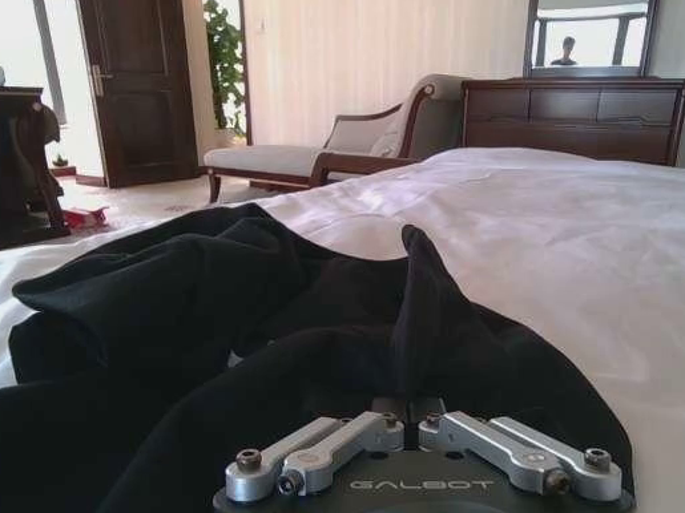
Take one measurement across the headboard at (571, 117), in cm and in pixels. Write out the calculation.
Physical span: about 112.1 cm
Edges: (464, 112), (681, 123)
Apparent span = sqrt((681 - 464)^2 + (123 - 112)^2) = 217 px
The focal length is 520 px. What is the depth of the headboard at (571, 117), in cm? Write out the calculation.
Depth = focal length * physical span / apparent span = 520 * 112.1 / 217 = 268.6 cm
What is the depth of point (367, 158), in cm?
178.1
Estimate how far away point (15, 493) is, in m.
0.198
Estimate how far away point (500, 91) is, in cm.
291.1
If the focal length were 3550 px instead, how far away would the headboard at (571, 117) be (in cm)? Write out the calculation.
Depth = focal length * physical span / apparent span = 3550 * 112.1 / 217 = 1833.9 cm
